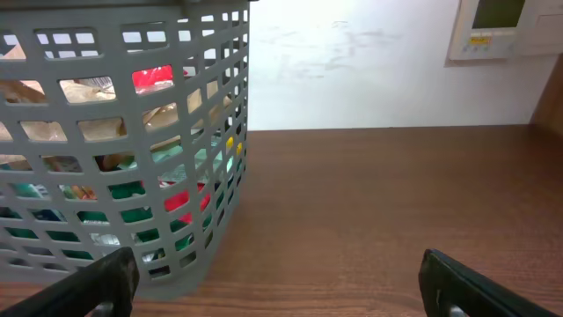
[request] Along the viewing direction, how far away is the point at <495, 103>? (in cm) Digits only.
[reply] 59.0
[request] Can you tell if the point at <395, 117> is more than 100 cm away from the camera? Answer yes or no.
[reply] No.
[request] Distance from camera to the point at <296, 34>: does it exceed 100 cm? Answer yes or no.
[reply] No.
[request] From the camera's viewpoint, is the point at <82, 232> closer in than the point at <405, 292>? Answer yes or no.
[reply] Yes.
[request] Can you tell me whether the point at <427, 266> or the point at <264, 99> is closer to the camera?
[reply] point at <427, 266>
